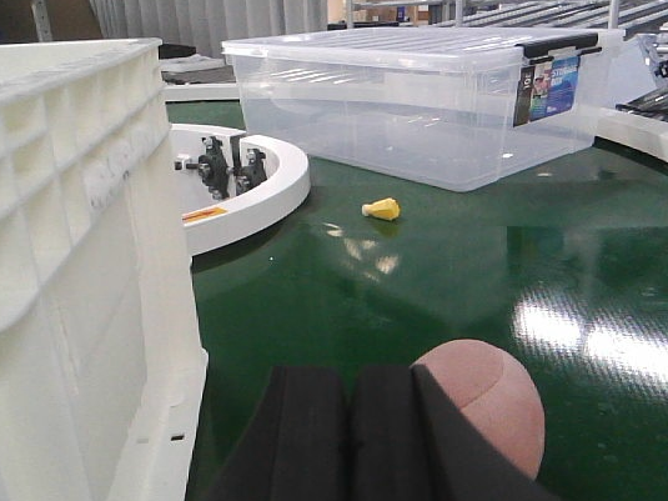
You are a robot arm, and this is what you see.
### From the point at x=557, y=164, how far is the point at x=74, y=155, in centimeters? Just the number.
77.9

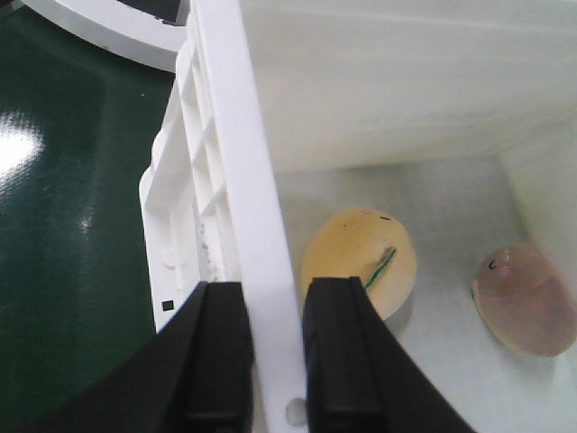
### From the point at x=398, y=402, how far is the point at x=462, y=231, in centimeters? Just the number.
39.3

